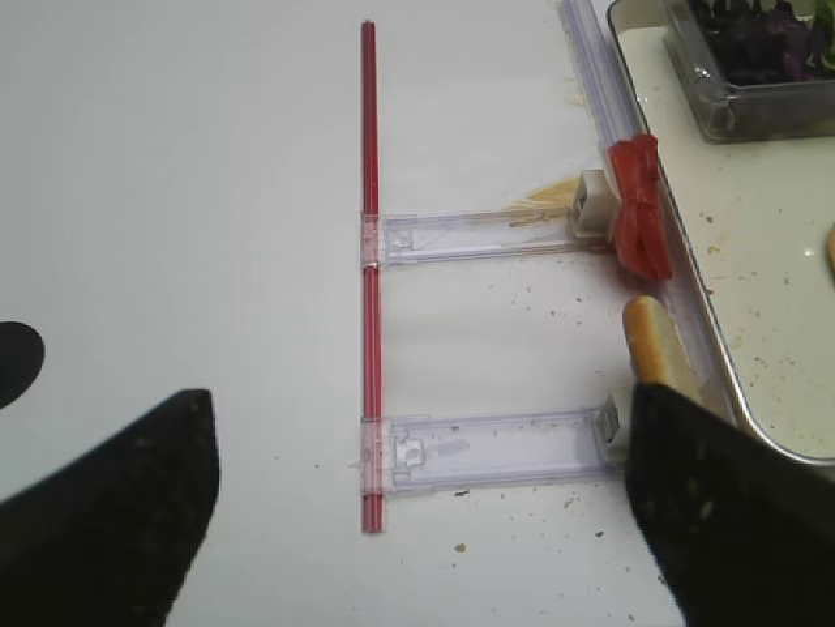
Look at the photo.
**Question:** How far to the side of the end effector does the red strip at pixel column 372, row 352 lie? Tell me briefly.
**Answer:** 2.6 centimetres left, approximately.

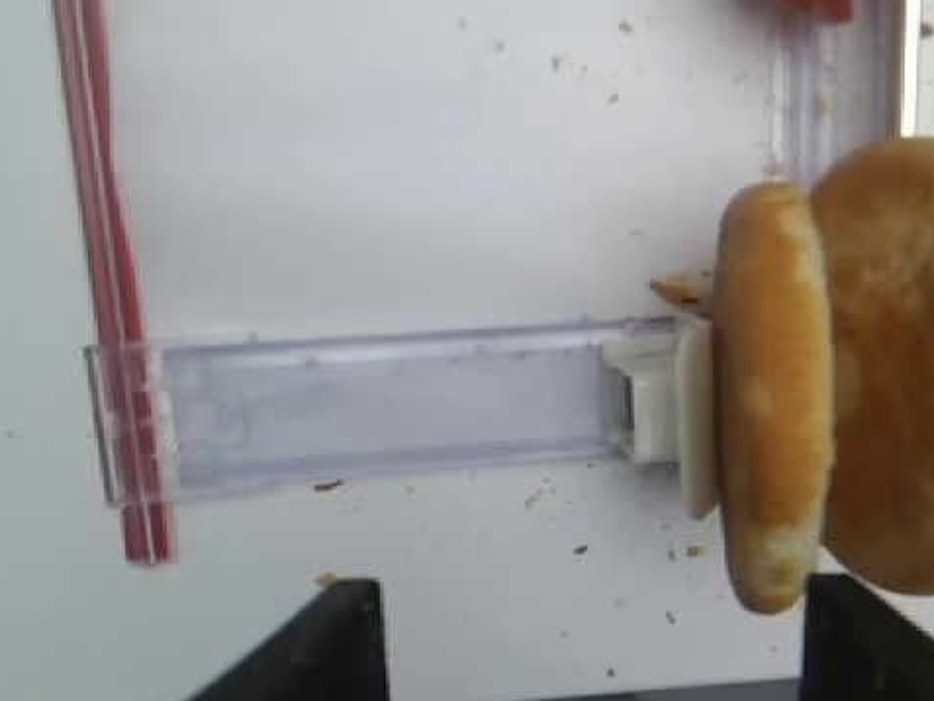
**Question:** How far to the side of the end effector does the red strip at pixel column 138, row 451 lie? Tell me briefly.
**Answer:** 11.1 centimetres left, approximately.

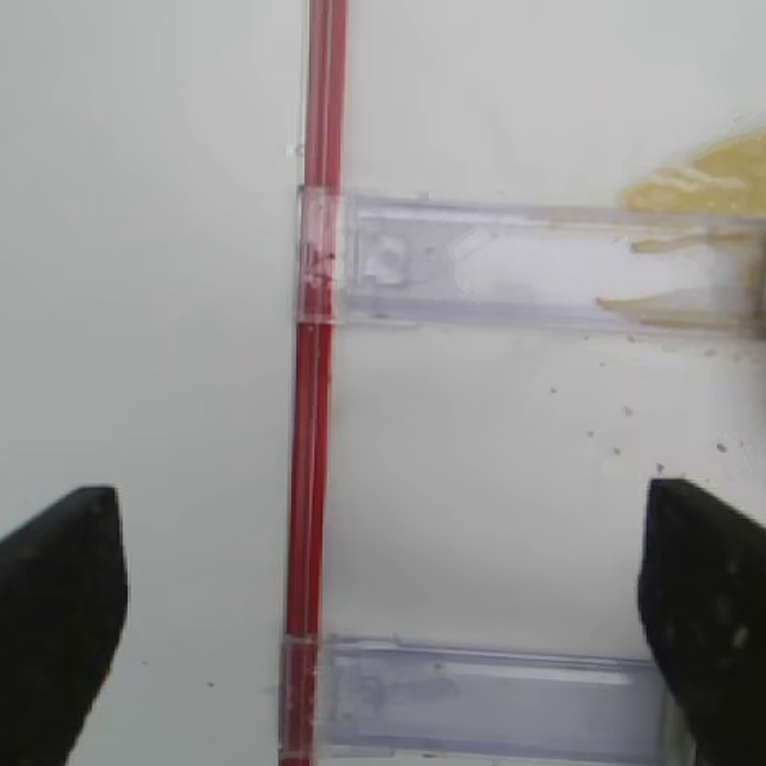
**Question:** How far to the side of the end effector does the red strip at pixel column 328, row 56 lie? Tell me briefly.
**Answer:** 1.4 centimetres left, approximately.

